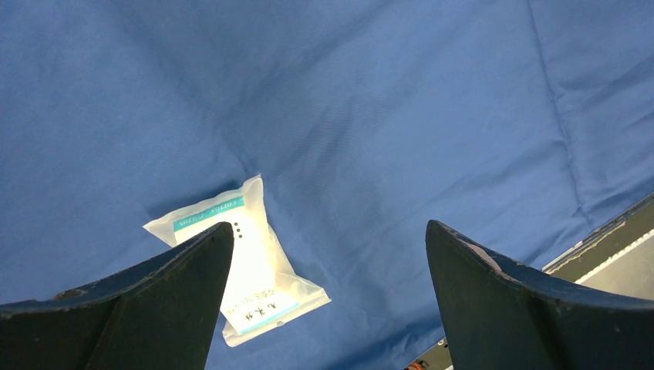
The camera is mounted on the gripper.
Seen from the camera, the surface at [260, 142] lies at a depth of 29.1cm.
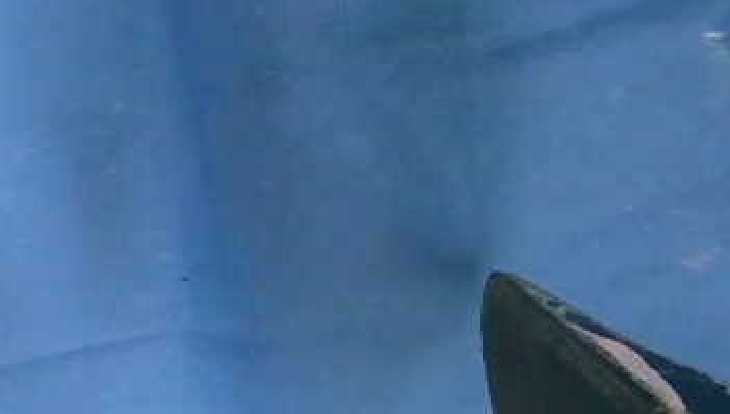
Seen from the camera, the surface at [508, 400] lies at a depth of 13.8cm.
